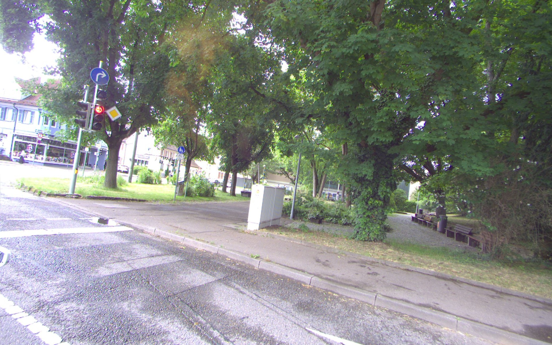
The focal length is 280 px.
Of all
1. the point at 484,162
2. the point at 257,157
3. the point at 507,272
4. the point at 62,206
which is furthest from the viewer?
the point at 257,157

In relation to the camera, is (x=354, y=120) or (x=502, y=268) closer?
(x=354, y=120)

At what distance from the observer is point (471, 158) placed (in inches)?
242

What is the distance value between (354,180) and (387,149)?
1278mm

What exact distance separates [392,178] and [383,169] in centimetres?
35

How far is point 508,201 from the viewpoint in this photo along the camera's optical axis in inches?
290

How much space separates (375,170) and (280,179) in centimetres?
6503

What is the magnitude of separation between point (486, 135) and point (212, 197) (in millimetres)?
18503

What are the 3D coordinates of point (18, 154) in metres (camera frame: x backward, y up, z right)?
(-36.61, 3.21, -33.35)

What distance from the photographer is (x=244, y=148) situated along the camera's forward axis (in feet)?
84.4

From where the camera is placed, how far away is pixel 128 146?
193 feet

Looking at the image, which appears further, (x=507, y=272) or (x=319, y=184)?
(x=319, y=184)

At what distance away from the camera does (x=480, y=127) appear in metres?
6.41

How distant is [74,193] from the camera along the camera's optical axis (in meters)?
10.7

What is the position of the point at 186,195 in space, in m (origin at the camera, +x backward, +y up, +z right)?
(-19.22, -0.96, -6.17)

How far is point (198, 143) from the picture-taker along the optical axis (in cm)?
3316

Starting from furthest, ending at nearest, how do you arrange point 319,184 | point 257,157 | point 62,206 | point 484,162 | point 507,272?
point 319,184
point 257,157
point 62,206
point 507,272
point 484,162

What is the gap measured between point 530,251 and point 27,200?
53.5 feet

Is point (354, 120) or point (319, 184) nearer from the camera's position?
point (354, 120)

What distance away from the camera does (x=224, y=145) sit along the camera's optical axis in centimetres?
2392

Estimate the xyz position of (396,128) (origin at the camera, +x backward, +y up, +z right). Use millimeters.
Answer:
(-8257, 1440, 3470)

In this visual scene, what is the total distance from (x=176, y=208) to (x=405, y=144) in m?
9.62

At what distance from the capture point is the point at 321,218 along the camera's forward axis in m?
15.5
